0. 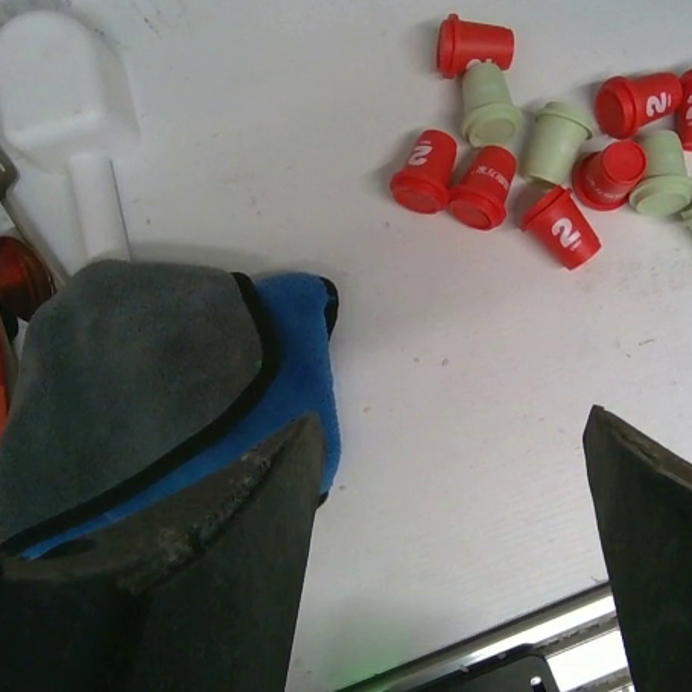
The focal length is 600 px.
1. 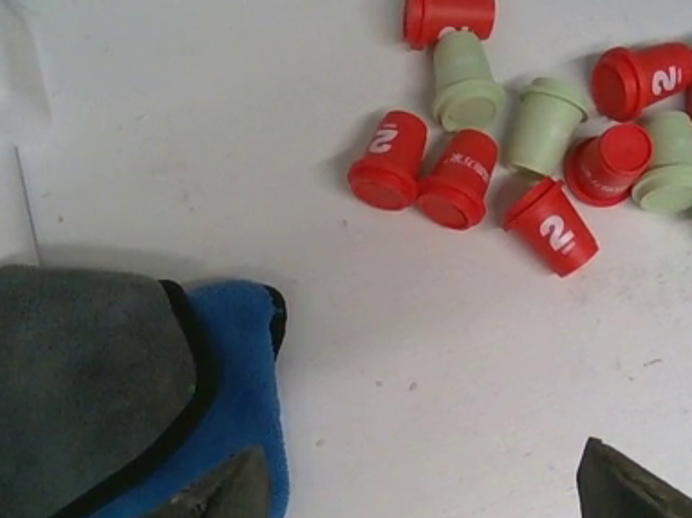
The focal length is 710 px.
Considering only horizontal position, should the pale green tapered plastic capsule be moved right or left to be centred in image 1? left
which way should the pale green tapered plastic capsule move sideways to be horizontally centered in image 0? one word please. left
